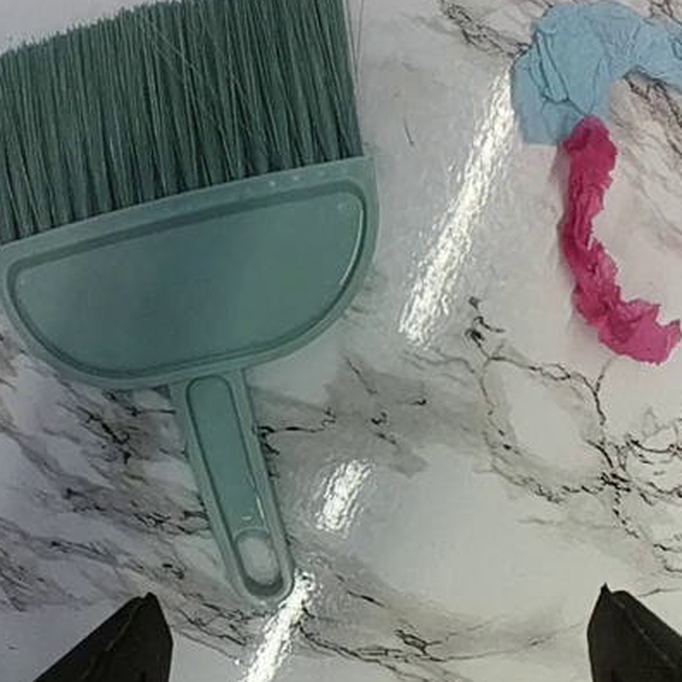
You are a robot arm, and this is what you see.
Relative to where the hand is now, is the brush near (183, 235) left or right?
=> left
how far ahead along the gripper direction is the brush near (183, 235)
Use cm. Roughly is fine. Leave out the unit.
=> 10
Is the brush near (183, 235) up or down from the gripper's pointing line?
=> up
